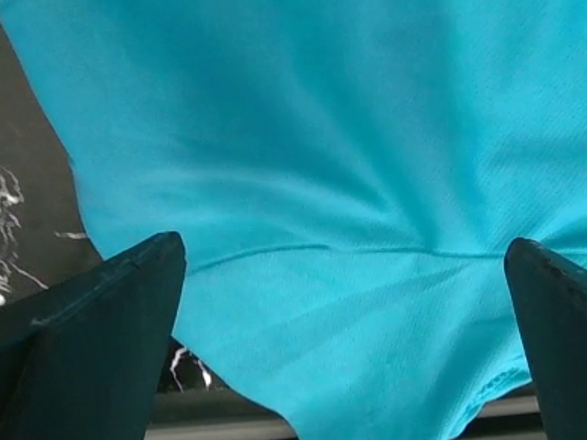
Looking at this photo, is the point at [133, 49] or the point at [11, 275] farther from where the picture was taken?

point at [11, 275]

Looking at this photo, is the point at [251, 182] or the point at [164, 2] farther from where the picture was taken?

point at [251, 182]

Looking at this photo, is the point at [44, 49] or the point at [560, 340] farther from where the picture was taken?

point at [44, 49]

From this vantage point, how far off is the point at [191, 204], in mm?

216

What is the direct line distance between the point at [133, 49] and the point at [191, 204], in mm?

59

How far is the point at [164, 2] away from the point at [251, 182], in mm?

66

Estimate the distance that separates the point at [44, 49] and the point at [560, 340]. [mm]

160

